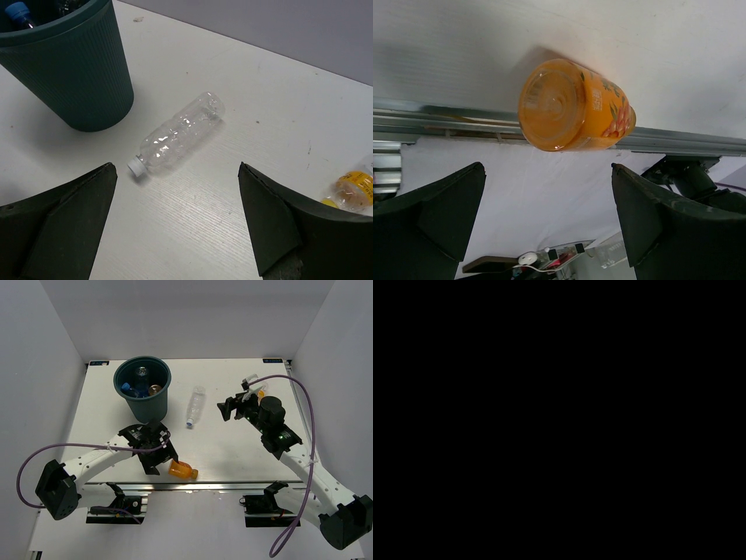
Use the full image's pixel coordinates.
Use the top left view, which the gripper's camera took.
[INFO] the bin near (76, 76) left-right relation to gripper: Left.
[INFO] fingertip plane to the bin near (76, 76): 8.3 inches.
